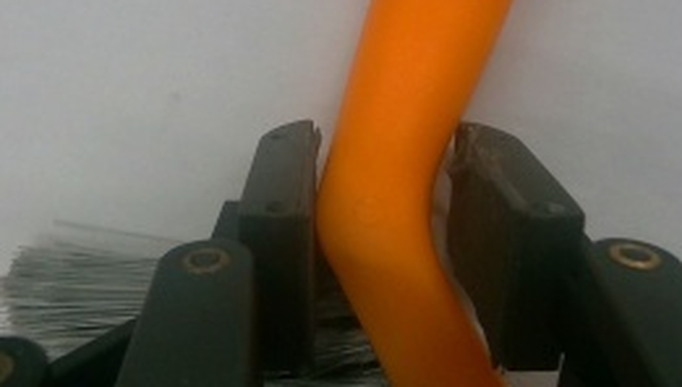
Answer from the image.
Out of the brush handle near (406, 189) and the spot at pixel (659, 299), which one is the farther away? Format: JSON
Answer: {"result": "brush handle near (406, 189)"}
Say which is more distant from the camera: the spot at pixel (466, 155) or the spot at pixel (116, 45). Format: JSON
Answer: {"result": "spot at pixel (116, 45)"}
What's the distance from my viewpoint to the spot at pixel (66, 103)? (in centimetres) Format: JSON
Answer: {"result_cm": 11.6}
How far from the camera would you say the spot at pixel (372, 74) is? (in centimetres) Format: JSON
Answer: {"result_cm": 8.9}
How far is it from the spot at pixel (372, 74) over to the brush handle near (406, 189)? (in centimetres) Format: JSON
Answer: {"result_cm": 1.9}
